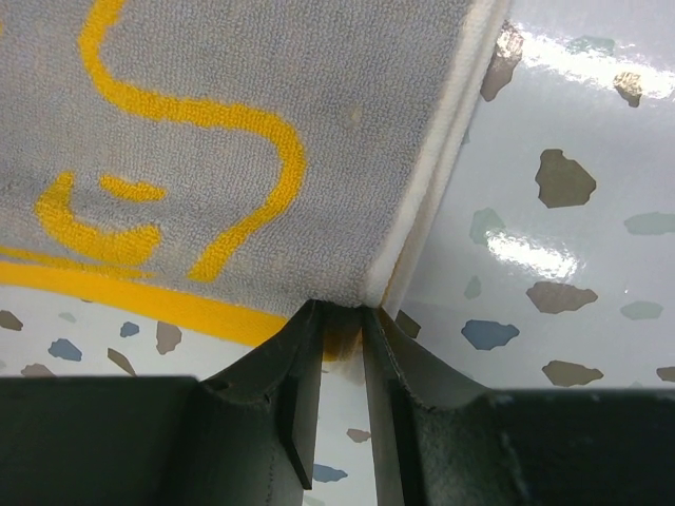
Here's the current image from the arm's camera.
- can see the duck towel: yes
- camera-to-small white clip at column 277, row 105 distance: no small white clip in this image
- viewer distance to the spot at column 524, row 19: 0.109 meters
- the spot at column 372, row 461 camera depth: 0.082 meters
